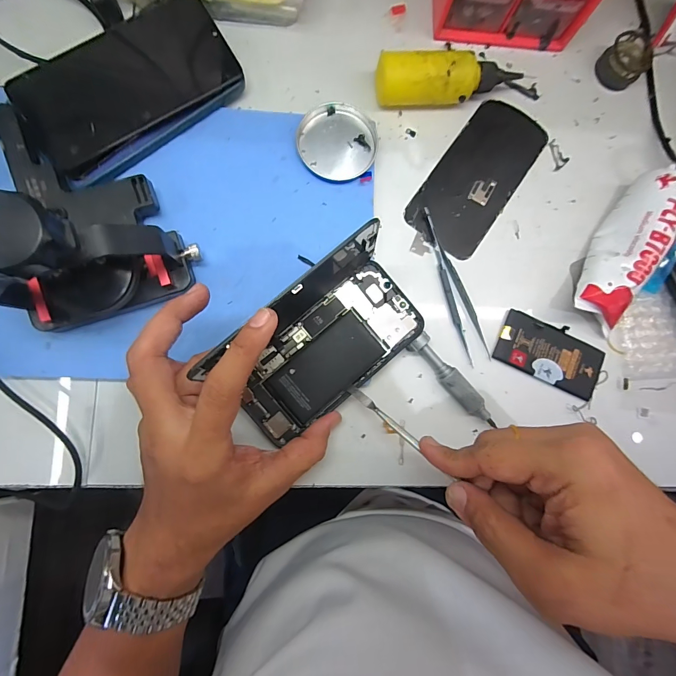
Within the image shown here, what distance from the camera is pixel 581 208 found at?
318mm

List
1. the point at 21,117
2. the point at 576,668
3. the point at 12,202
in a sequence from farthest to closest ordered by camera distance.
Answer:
the point at 21,117 → the point at 576,668 → the point at 12,202

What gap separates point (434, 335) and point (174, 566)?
0.776ft

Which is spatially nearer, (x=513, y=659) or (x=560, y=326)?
(x=513, y=659)

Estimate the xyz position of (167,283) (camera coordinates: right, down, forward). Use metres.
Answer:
(-0.118, -0.038, 0.250)

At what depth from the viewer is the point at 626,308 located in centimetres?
29.2

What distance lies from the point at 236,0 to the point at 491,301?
32.4 cm

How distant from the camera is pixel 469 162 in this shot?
0.313m

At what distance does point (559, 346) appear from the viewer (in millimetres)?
297

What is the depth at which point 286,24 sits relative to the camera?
0.314m

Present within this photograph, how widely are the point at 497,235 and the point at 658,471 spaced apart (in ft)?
0.777

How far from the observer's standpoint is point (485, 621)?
0.793ft

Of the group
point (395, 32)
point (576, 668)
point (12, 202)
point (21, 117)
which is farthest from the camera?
point (395, 32)

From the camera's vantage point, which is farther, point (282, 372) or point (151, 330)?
point (282, 372)

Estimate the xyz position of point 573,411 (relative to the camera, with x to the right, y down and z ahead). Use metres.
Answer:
(0.190, 0.059, 0.291)

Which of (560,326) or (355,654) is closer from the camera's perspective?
(355,654)

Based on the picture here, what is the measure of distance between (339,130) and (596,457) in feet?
0.945

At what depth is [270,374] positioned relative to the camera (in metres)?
0.267

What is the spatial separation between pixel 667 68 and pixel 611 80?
0.095 m

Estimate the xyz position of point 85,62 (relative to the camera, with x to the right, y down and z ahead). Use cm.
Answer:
(-19.6, -21.4, 28.0)

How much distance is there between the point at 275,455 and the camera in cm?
24.1

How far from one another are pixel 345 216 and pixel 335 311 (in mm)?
81

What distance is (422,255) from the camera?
0.302m
